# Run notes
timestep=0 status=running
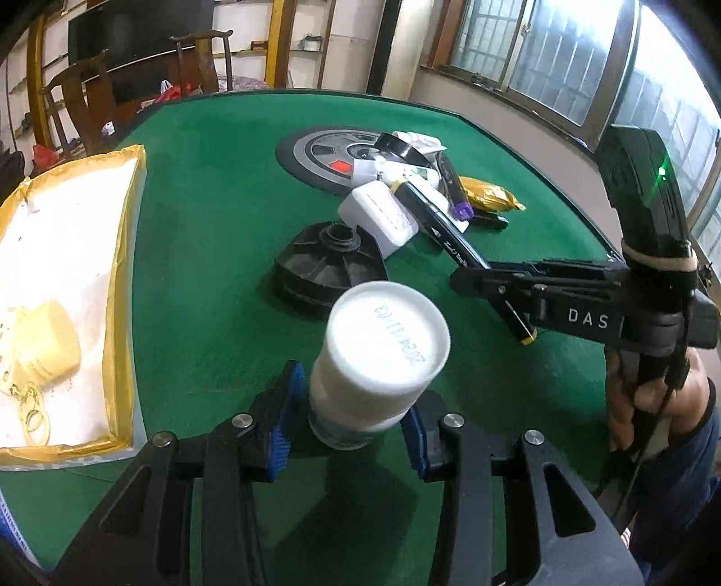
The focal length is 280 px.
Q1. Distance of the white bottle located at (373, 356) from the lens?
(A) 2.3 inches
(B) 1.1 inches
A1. (A)

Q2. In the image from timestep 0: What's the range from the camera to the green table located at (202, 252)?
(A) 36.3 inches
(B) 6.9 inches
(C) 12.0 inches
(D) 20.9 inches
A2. (B)

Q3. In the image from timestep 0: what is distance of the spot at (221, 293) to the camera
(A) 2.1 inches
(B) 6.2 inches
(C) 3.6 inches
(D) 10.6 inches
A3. (B)

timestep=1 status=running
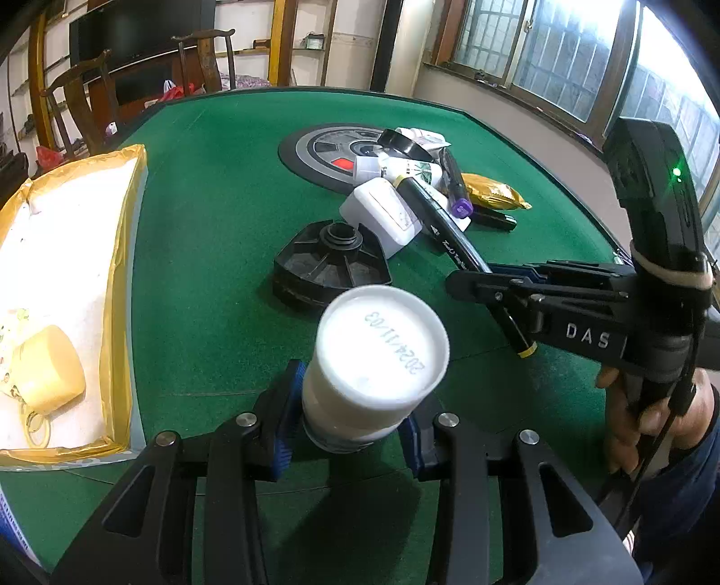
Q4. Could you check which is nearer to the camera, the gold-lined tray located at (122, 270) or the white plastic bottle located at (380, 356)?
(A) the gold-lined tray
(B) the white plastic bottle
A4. (B)

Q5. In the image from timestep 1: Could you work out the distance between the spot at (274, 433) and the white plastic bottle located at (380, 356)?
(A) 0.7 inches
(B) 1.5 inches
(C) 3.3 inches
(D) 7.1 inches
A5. (B)

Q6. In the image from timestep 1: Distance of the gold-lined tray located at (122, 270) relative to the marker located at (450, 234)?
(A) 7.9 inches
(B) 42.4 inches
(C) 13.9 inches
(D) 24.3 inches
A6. (A)

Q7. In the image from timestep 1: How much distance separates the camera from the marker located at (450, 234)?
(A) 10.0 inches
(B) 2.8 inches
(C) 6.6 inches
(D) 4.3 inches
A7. (C)

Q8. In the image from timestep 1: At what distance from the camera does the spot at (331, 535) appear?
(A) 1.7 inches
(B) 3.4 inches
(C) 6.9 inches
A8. (B)

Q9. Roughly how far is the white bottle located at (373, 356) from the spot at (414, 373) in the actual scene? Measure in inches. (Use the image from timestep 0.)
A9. 0.4 inches.

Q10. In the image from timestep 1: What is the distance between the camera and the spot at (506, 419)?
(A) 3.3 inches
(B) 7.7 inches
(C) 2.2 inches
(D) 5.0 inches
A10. (D)

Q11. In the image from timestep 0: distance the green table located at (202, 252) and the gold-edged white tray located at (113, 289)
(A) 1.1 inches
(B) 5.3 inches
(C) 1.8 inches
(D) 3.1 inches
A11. (D)

